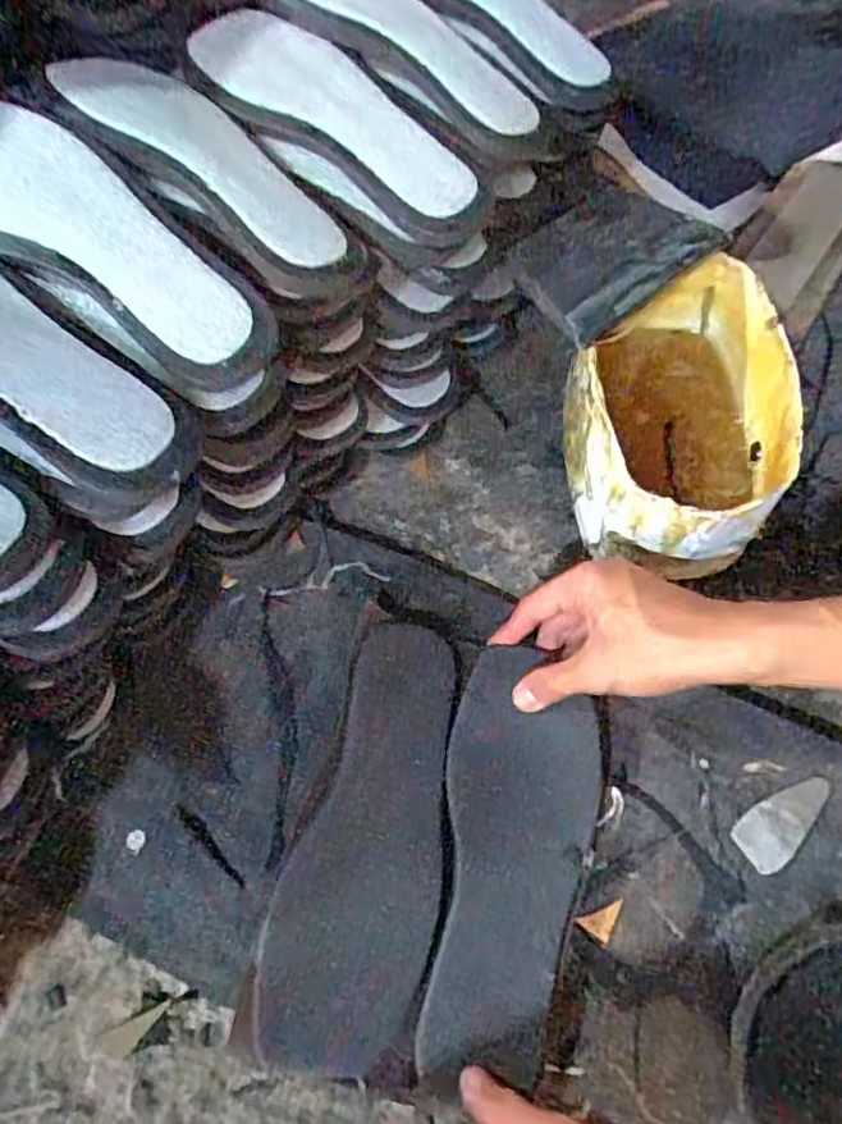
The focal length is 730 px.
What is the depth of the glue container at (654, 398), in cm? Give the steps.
Edge pixels: (710, 256), (707, 576)
Real size: about 21.9 cm
Apparent size = sqrt((710 - 707)^2 + (576 - 256)^2) = 320 px
Depth = focal length * real size / apparent size = 730 * 21.9 / 320 = 50.0 cm
